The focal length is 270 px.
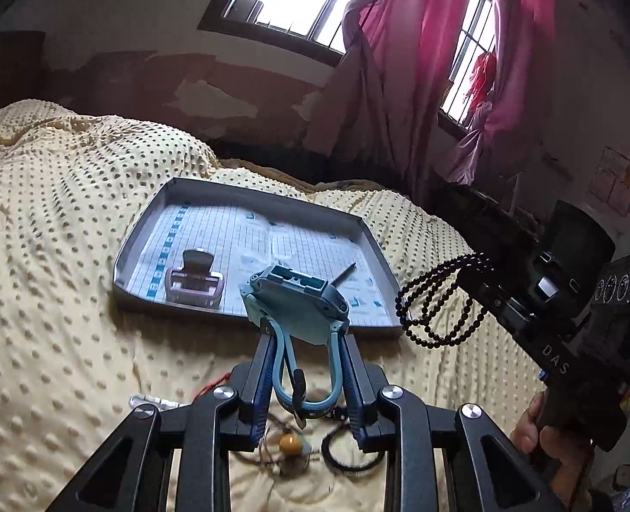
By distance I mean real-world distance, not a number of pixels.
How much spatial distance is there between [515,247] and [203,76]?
6.138 feet

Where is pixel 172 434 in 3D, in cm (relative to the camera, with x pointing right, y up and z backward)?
(-4.0, -4.9, -5.4)

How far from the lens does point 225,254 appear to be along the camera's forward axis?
33.0cm

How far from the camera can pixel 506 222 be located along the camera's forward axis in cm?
118.0

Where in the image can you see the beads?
[437,302]

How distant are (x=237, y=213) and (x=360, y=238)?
221mm

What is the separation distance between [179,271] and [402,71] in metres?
1.205

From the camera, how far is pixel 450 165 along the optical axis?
1264 millimetres

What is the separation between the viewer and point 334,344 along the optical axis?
11.6cm

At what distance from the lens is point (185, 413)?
0.064 meters

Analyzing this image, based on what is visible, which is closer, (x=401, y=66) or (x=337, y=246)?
(x=337, y=246)

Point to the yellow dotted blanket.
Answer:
(51,254)

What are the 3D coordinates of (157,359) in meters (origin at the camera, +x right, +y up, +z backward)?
(-0.136, -0.087, -0.189)

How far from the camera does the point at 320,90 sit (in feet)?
3.358

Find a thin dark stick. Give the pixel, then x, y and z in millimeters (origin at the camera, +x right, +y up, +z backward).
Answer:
(344,274), at (44, -27, -396)

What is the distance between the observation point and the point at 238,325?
0.243 meters

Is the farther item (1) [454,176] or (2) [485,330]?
(1) [454,176]

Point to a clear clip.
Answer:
(152, 399)

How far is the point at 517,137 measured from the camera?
1228 millimetres

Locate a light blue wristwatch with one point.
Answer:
(294, 306)

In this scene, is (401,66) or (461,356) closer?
(461,356)

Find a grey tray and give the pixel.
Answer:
(138,237)

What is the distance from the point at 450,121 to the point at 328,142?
2.477 feet
